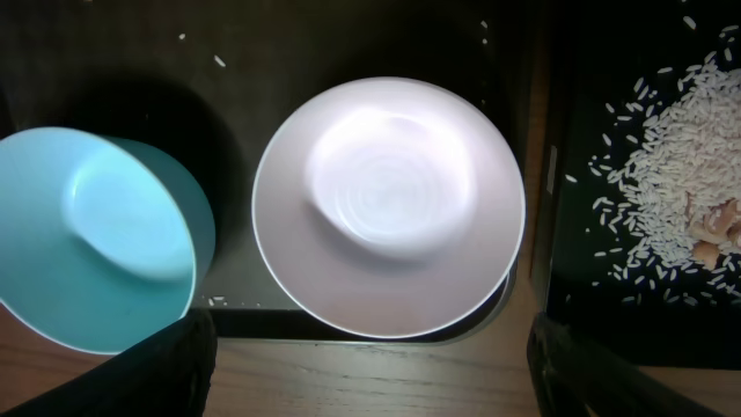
Input: Moving forward 61mm along where it's aimed, does the hand stay short of the black tray located at [626, 38]? Yes or no?
Output: Yes
Input: Moving forward 90mm along where it's aimed, does the hand stay short of the light-blue bowl located at [109, 233]? Yes or no?
Output: Yes
Input: Moving forward 220mm along where it's aimed, does the hand stay short of the white bowl located at [389, 195]? Yes or no?
Output: No
Input: What planar nudge makes the fingers point straight at the black tray located at [626, 38]? No need to be exact.
Output: Right by 123mm, up by 70mm
Input: What's the sideways correction so the jaws line up with the light-blue bowl located at [109, 233]? No need to be exact.
Output: Left by 160mm
Input: I need to center on the white bowl located at [389, 195]. Shift left or right?
Output: Right
